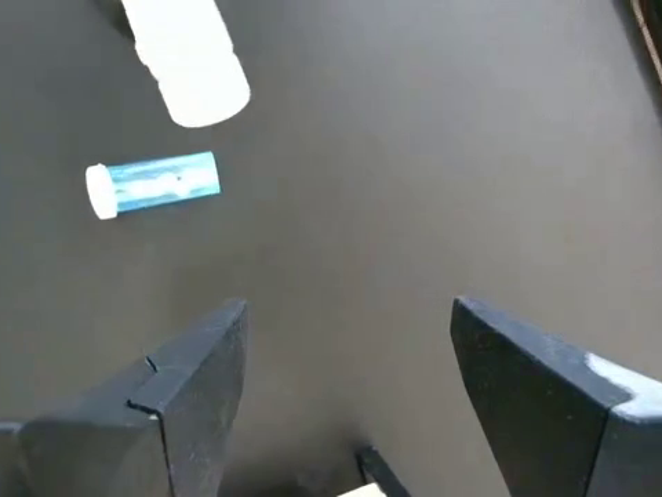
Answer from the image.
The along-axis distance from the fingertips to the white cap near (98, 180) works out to twelve centimetres.
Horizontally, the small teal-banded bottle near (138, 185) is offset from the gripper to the left.
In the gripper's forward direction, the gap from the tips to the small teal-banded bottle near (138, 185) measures thirteen centimetres.
